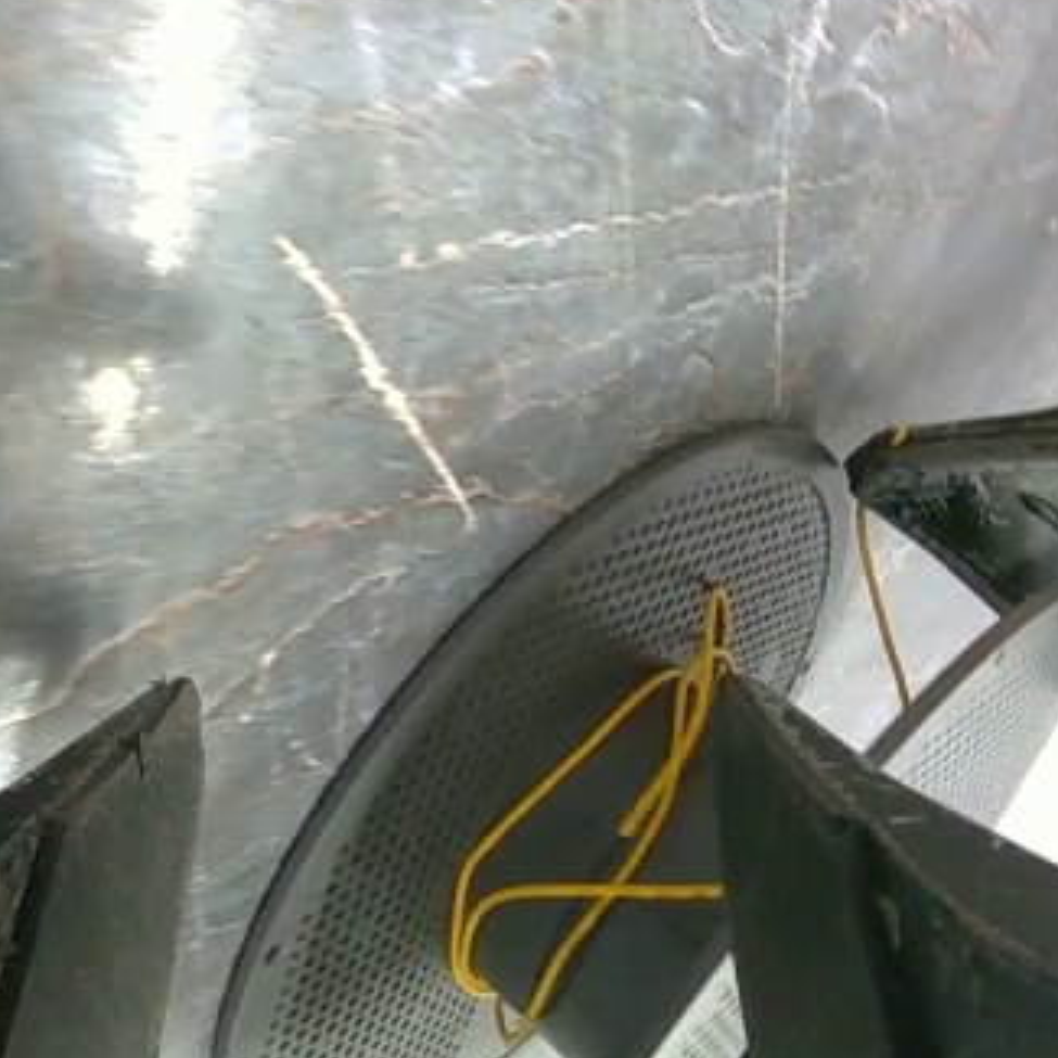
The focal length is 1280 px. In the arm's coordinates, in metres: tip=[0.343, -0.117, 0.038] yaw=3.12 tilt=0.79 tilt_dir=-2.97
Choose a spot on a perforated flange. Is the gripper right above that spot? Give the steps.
Perforated flange: at (346, 1040)
Spot straight below the gripper: (271, 580)
Offset right in the image ≈ 0.002 m
Offset up in the image ≈ -0.127 m
Image right, in the arm's axes = (cos(yaw), sin(yaw)) = (cos(3.12), sin(3.12)) = (-1.000, 0.022)
Image up, in the arm's axes = (-sin(yaw), cos(yaw)) = (-0.022, -1.000)
Move = offset right · image right + offset up · image up = 0.002 · (-1.000, 0.022) + (-0.127) · (-0.022, -1.000) = (0.001, 0.127) m
Goal = tip + move = (0.343, -0.117) + (0.001, 0.127) = (0.344, 0.010) m
Distance to move = √(0.001² + 0.127²) = 0.127 m
Lined up (within 0.02 m)? 0.127 ≥ 0.02, so no
